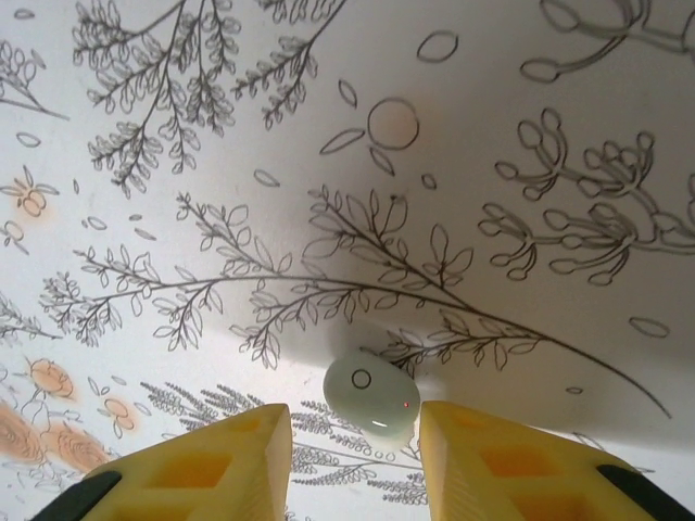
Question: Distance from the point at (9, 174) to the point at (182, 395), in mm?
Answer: 75mm

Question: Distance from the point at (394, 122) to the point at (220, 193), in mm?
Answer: 40mm

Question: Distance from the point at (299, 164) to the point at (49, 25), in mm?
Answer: 58mm

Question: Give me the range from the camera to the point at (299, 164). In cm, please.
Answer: 8.2cm

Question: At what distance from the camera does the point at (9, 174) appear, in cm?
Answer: 10.5cm

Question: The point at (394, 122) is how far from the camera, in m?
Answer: 0.073m

